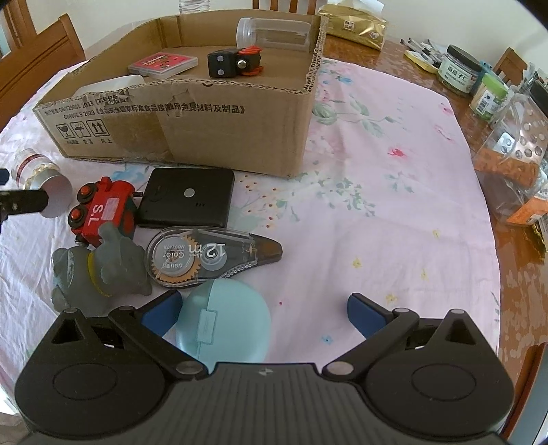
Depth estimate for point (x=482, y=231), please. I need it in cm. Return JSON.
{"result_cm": 17.4}

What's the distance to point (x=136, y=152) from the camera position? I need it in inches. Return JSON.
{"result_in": 7.2}

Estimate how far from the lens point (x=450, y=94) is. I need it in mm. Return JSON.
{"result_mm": 296}

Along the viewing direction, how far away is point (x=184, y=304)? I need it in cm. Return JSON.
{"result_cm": 12.3}

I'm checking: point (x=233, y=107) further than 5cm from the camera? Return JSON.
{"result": true}

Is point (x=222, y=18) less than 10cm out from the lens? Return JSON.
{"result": false}

